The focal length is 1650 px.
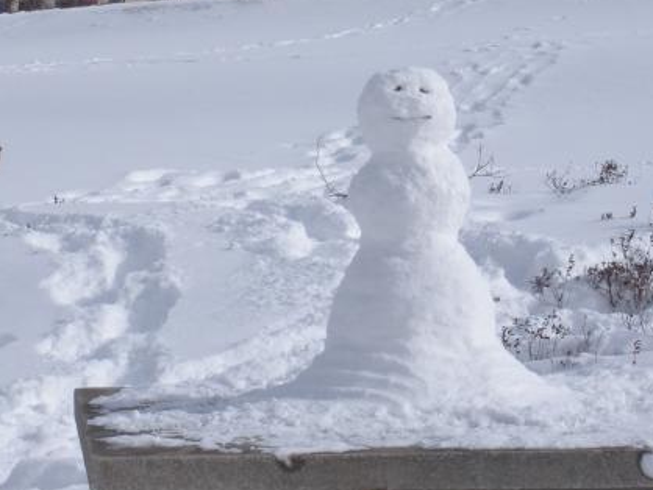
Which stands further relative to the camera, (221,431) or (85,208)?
(85,208)

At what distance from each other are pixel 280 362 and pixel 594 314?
193 centimetres

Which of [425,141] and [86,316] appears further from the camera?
[86,316]

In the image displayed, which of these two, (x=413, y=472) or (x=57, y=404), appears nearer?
(x=413, y=472)

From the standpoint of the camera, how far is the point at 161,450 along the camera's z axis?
120 inches

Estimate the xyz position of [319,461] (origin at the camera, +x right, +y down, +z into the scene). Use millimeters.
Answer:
(-13, 385, 2956)

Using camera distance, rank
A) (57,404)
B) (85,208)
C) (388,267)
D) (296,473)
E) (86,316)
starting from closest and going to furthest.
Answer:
(296,473)
(388,267)
(57,404)
(86,316)
(85,208)

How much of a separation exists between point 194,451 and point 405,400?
1.79 ft

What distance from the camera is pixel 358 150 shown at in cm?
1583

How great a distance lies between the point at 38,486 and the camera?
6.17 m

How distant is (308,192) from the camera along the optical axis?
12.8 meters

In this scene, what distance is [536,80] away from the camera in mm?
20998

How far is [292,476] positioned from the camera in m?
2.96

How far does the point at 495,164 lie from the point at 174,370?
291 inches

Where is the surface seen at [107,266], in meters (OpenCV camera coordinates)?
(-1.31, 0.13, 9.80)

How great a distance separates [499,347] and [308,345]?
15.3ft

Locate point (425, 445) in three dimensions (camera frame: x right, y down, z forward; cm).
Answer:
(18, 37, 305)

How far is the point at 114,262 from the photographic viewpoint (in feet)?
32.5

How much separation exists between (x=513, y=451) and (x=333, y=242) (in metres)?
7.44

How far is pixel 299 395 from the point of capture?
355cm

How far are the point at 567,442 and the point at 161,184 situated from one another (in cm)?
1069

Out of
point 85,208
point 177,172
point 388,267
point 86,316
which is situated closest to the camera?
point 388,267

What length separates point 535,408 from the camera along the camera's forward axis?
3.39 meters
